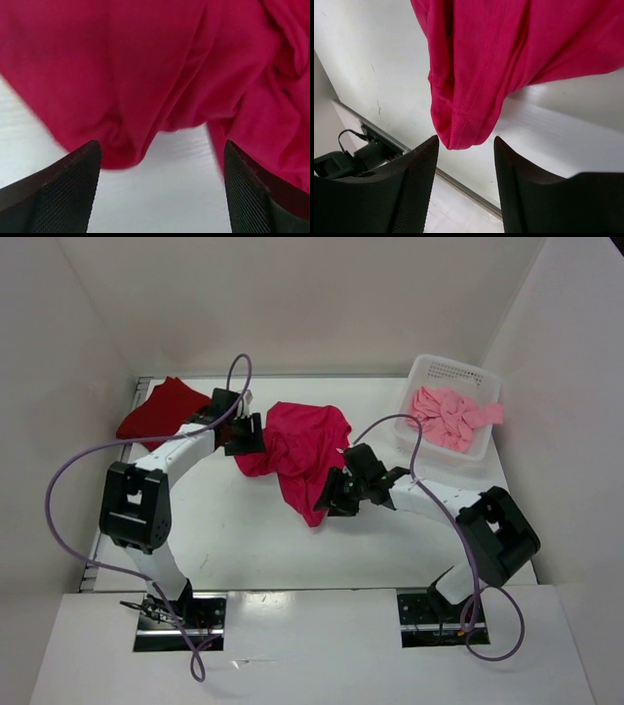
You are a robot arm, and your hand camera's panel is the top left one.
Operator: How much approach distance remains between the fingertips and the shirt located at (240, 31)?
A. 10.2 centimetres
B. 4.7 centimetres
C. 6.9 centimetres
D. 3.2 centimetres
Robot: C
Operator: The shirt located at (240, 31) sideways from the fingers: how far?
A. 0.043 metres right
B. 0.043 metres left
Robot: A
